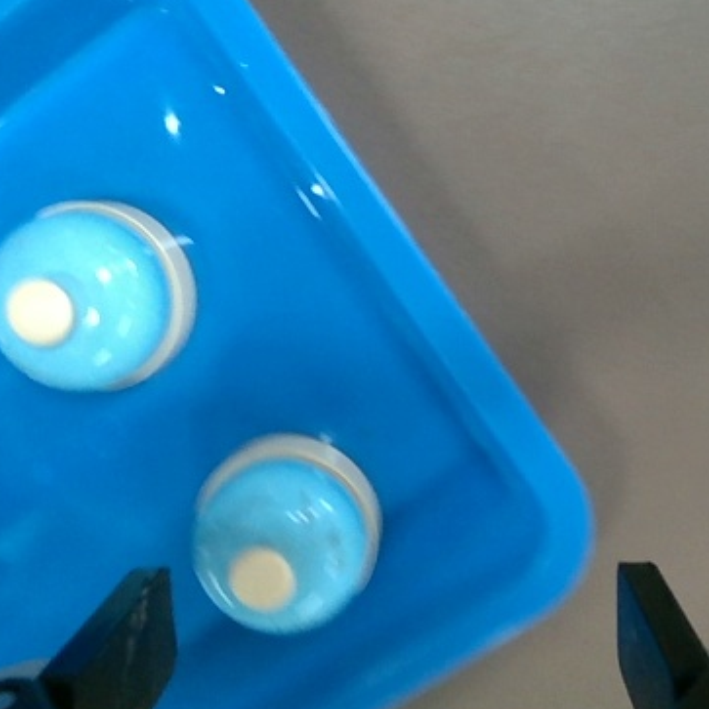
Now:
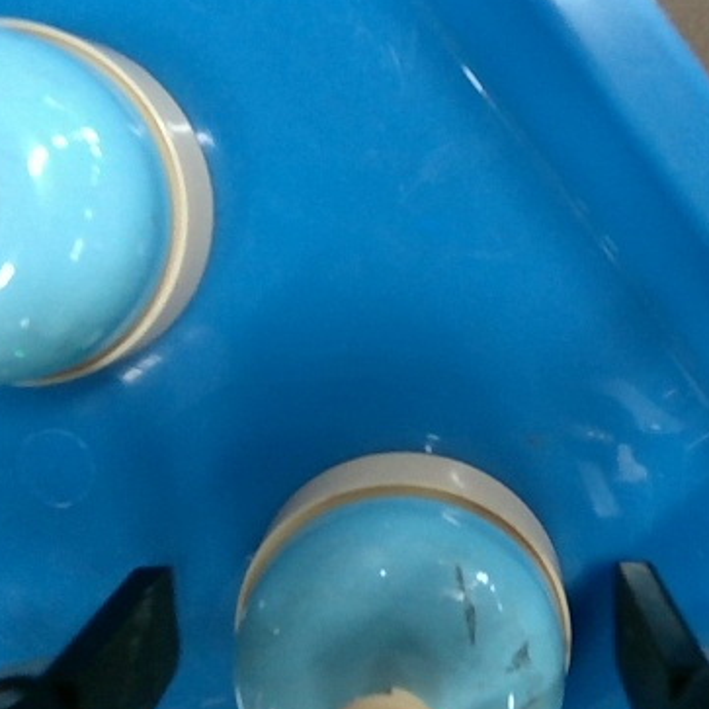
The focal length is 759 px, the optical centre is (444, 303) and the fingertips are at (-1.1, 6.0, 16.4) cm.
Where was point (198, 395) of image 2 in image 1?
[188, 395]
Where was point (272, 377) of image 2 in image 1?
[229, 386]
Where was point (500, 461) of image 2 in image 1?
[347, 443]
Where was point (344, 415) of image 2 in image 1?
[264, 409]
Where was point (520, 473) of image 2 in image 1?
[359, 450]
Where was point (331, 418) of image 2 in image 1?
[257, 410]
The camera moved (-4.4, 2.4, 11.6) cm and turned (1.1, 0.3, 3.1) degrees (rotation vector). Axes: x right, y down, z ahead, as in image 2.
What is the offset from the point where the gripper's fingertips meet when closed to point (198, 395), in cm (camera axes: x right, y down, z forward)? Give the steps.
Match in image 1: (188, 395)
Lens distortion: small, but the point shifts too little to triangulate reliably
Depth ≈ 14.9 cm
Right of the camera = (x − centre x) × depth ÷ focal length = (198 − 444) × 14.9 ÷ 759 = -4.8 cm
Down from the camera = (y − centre y) × depth ÷ focal length = (395 − 303) × 14.9 ÷ 759 = 1.8 cm
Offset = (right, down, depth) − fingertips = (-4.8, 1.8, 14.9) − (-1.1, 6.0, 16.4) = (-3.7, -4.2, -1.5) cm
Between the fingers? no
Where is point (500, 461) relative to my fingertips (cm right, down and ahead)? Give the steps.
Match in image 1: (347, 443)
Lens distortion: small
Without the rotation = (347, 443) rotated by (-1.1, -0.3, -3.1) degrees = (351, 463)
Disparity in x = 351 − 500 = -149 px
Pixels from centre = 351 − 444 = -93 px
Depth = (focal length × move right − pixels from centre × move ahead) ÷ disparity = (759 × (-4.4) − (-93) × 11.6) ÷ (-149) = (-3339.6 − (-1078.8)) ÷ (-149) = -2260.8 ÷ (-149) = 15.2 cm
Right of the camera = (x − centre x) × depth ÷ focal length = (500 − 444) × 15.2 ÷ 759 = 1.1 cm
Down from the camera = (y − centre y) × depth ÷ focal length = (461 − 303) × 15.2 ÷ 759 = 3.2 cm
Offset = (right, down, depth) − fingertips = (1.1, 3.2, 15.2) − (-1.1, 6.0, 16.4) = (2.2, -2.8, -1.2) cm
Between the fingers? no
